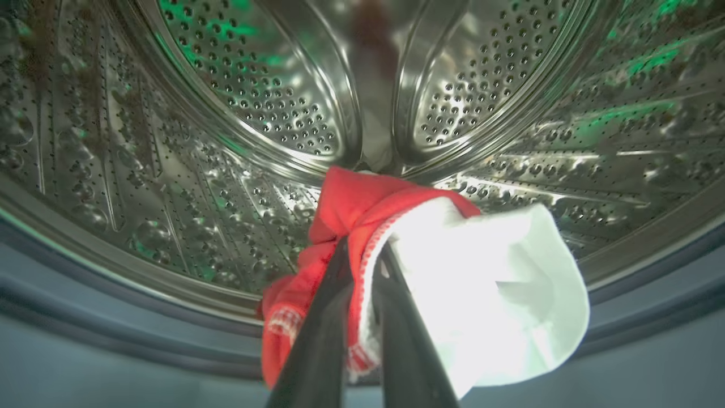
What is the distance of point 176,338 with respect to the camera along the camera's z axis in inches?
6.59

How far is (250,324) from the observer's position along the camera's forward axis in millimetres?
192

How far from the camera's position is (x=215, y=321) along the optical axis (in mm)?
186

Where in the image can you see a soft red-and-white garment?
[486,294]

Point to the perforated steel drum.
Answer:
(255, 85)

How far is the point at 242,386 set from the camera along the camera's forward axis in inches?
6.52

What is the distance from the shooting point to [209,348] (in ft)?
0.57

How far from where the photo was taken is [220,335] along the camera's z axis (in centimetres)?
18.2
